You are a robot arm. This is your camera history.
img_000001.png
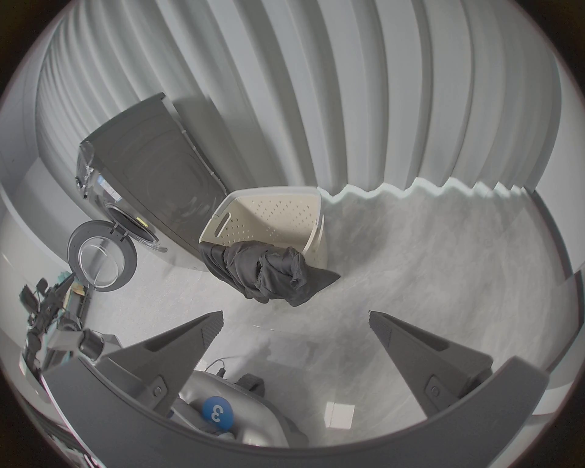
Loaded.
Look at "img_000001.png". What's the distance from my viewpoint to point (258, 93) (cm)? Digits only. 53.6
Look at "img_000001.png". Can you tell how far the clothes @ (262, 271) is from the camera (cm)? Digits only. 35.5
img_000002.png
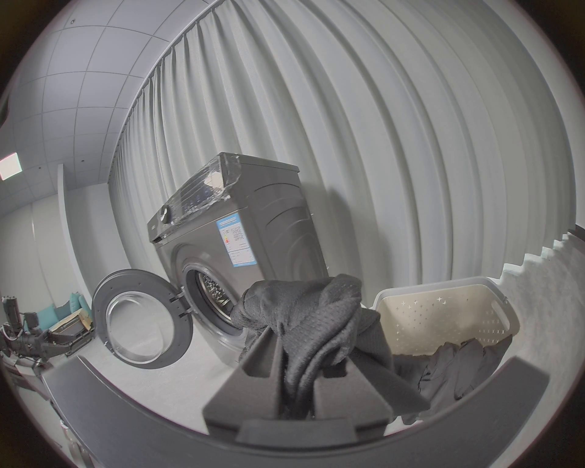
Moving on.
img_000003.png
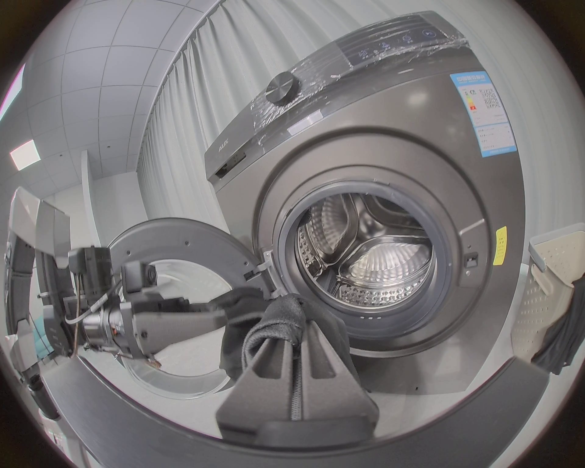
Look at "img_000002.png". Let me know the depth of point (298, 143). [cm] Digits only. 73.8
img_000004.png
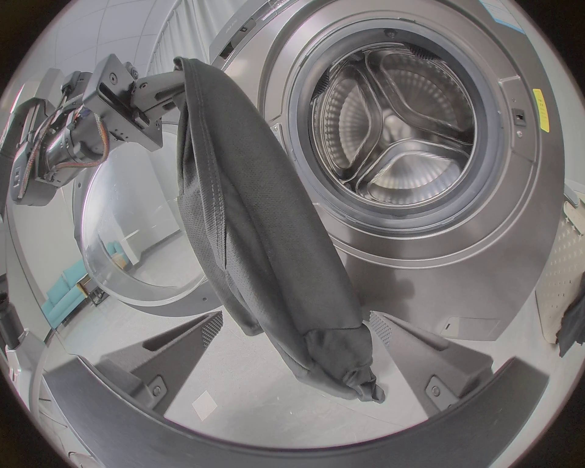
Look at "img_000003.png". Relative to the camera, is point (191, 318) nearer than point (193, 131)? yes
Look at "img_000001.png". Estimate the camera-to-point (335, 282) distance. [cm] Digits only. 62.8
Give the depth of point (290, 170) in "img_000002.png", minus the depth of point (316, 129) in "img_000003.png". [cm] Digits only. 35.5
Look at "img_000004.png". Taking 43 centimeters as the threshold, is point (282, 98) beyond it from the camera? no
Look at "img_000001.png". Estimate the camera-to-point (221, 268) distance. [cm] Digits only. 46.9
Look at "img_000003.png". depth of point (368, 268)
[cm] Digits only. 54.1
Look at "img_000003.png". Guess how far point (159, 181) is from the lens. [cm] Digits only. 181.8
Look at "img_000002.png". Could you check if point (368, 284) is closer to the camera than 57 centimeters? no
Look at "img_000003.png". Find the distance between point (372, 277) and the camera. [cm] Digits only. 52.9
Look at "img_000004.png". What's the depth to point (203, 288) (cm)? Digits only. 27.4
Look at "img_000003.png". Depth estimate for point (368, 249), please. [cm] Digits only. 52.7
